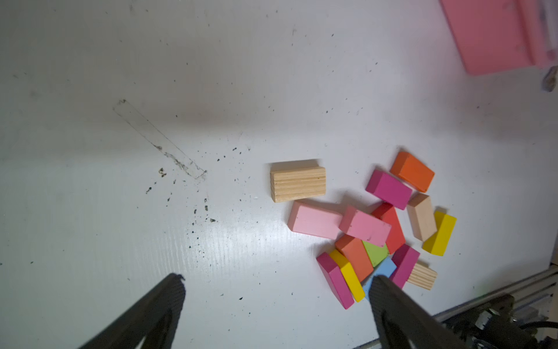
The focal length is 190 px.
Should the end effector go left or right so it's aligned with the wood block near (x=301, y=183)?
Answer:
I'd say right.
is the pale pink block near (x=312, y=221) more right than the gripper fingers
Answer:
Yes
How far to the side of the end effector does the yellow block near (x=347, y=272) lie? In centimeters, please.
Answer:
It comes to 8.2 centimeters to the right.
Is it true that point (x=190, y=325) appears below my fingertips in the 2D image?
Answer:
Yes.
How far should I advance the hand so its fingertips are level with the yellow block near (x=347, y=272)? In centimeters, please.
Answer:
About 9.2 centimeters, forward only.
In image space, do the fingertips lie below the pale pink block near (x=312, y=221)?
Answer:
Yes.
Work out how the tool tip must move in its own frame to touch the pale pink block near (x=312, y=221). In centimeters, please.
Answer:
Move the gripper 3.9 centimeters to the right, 5.4 centimeters down and 10.9 centimeters forward.
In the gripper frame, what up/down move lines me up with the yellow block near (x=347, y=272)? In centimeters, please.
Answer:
The TCP, moving up or down in the gripper's own frame to center on the yellow block near (x=347, y=272), needs to go 11.0 centimeters down.
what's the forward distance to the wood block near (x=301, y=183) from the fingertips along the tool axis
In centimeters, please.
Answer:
Approximately 11.5 centimeters.
